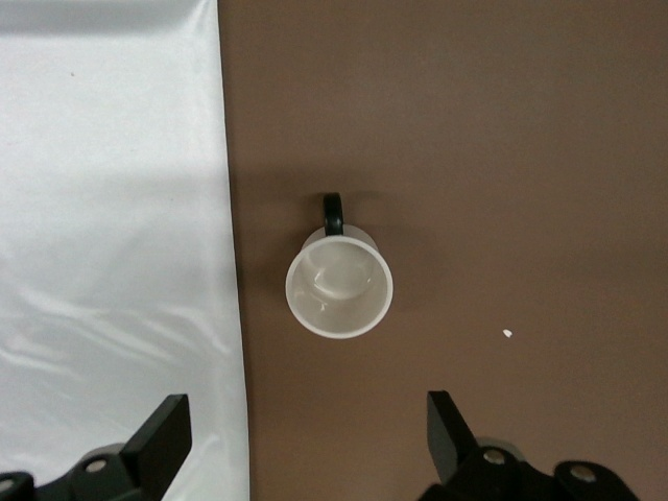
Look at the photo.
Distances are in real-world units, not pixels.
- line length pixel (273, 215) to pixel (127, 44): 8.5 inches
- straight-line distance pixel (501, 108) to pixel (241, 221): 11.3 inches
- pixel (353, 457) depth (from camera): 19.9 inches
- pixel (27, 63) distance to camera: 15.5 inches
- depth of pixel (397, 398): 18.9 inches
- camera-to-pixel (127, 44) distance: 15.2 inches
- lens-to-pixel (241, 221) distance: 17.0 inches
